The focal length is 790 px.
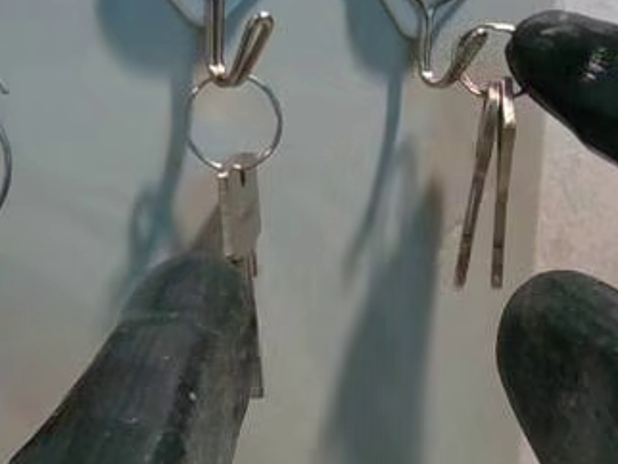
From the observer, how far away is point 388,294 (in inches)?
8.38

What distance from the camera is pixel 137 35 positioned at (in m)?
0.155

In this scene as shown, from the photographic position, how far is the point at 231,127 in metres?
0.172

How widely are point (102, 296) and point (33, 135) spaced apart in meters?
0.036

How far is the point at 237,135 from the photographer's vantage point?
0.174 meters

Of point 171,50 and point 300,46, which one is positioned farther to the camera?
point 300,46

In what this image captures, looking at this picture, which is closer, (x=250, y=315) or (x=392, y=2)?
(x=250, y=315)

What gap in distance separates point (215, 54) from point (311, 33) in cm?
2.8

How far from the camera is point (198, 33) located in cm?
16.3

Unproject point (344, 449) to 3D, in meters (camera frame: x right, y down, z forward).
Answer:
(0.010, 0.060, 0.213)

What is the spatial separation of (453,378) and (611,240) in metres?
0.096

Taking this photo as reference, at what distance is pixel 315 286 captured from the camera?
0.196 meters

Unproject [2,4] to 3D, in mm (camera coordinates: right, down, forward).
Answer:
(-54, -40, 138)

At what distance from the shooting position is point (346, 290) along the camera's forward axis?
203 millimetres

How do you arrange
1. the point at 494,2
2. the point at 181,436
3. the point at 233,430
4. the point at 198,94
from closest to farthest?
1. the point at 181,436
2. the point at 233,430
3. the point at 198,94
4. the point at 494,2

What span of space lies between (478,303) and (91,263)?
12.6 centimetres

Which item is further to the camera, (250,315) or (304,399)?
(304,399)

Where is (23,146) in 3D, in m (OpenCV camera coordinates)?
(-0.053, -0.016, 0.145)

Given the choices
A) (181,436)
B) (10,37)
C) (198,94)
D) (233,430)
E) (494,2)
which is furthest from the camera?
(494,2)

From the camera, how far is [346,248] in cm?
20.0

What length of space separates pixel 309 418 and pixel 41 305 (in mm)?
81

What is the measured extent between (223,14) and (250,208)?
4.1cm

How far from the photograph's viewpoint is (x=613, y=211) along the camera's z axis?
0.936ft
